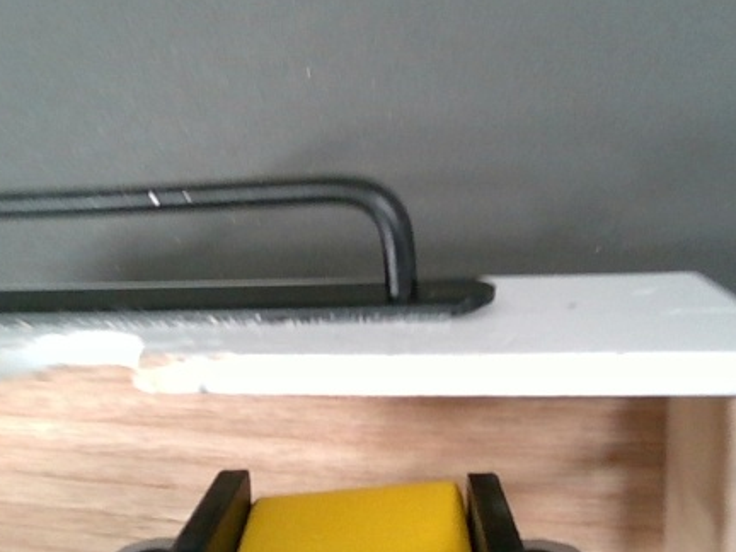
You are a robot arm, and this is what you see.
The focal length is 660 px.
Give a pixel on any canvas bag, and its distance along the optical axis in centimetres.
not found

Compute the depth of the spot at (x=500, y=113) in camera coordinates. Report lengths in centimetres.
29.0 cm

